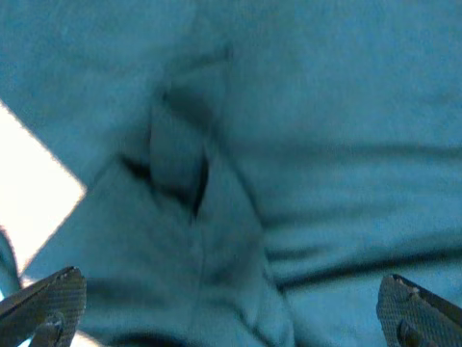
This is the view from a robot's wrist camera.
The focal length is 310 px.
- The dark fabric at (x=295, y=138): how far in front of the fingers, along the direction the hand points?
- 6.4 in in the pointing direction.
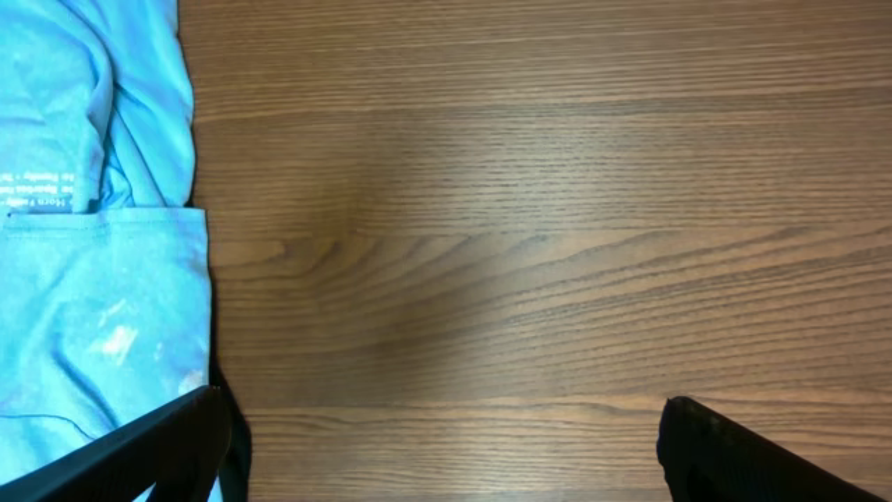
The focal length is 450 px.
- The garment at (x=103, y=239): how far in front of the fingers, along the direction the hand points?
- 7.6 in in the pointing direction.
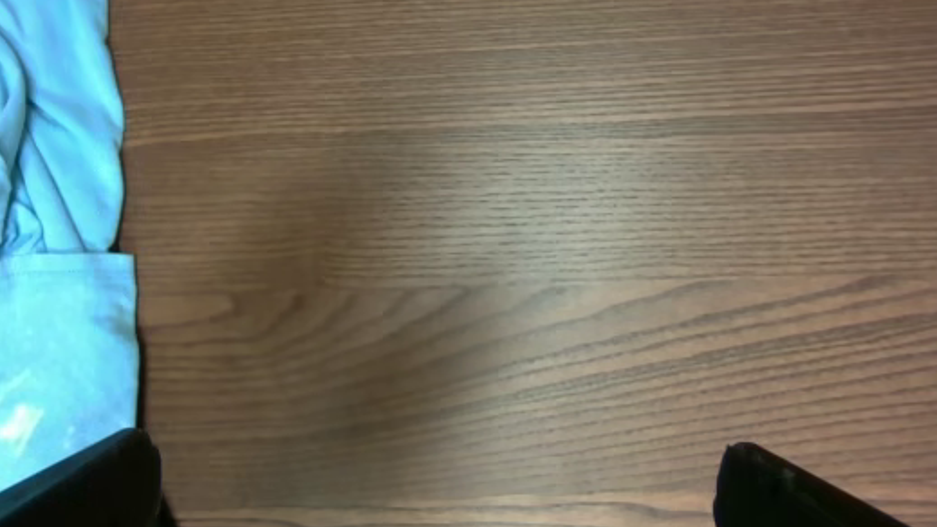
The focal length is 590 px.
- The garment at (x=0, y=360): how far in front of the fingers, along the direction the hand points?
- 6.9 in in the pointing direction.
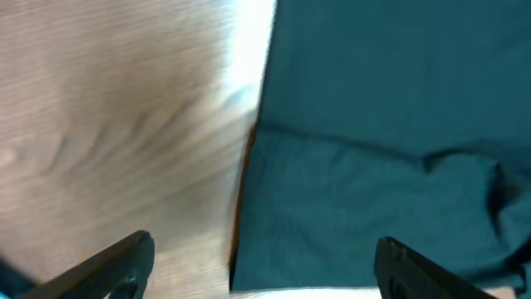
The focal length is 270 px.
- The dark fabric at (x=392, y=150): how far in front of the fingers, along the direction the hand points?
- 5.9 in in the pointing direction.
